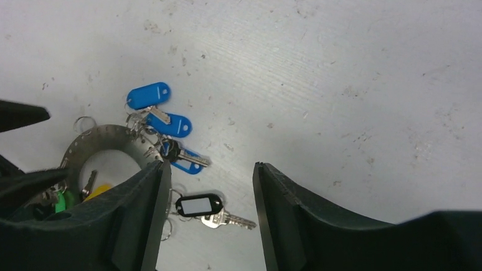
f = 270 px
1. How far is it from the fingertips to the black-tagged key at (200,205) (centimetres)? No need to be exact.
13 cm.
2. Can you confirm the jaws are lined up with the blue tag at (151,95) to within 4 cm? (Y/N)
N.
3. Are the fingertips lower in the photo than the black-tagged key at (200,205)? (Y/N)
N.
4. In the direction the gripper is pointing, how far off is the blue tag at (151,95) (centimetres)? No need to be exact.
12 cm.
